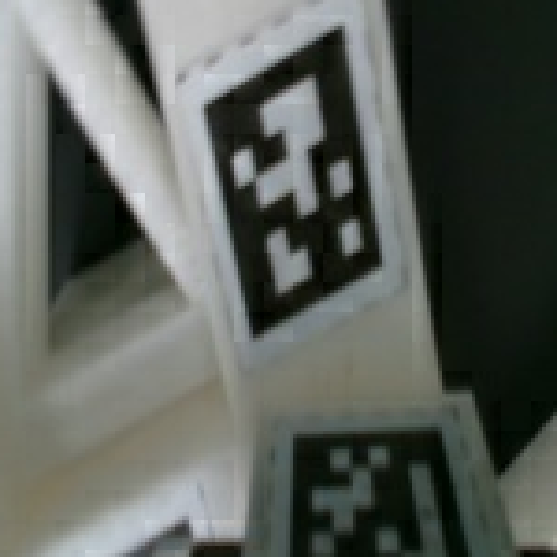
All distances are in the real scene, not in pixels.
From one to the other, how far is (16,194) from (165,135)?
0.077 feet

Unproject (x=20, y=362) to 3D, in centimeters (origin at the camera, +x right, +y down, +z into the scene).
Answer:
(-4.1, 0.8, 9.9)

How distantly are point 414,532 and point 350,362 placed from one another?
0.02m

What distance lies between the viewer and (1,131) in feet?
0.30

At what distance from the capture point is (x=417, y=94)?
0.17m

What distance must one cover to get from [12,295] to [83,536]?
0.95 inches

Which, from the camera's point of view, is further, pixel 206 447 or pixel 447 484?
pixel 206 447

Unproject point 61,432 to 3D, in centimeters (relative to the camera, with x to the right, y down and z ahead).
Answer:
(-3.5, 1.4, 9.9)

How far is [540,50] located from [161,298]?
120 millimetres

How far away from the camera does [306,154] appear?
0.08 m

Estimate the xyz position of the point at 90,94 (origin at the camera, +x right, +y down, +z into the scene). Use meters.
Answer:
(-0.028, -0.015, 0.090)

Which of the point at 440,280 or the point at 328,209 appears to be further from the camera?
the point at 440,280

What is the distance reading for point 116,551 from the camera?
0.09 metres

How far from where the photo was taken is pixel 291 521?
6.6 cm

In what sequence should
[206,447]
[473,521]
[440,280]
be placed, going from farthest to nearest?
[440,280] → [206,447] → [473,521]

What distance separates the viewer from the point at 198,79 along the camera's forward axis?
0.08 metres

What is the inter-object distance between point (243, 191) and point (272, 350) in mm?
14

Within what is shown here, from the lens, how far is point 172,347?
0.10m

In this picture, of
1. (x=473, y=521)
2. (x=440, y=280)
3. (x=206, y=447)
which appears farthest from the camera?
(x=440, y=280)

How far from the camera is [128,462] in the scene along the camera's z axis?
3.75 inches

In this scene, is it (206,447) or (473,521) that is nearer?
(473,521)

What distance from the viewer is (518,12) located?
0.16 m

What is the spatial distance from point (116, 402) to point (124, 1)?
9.3 centimetres
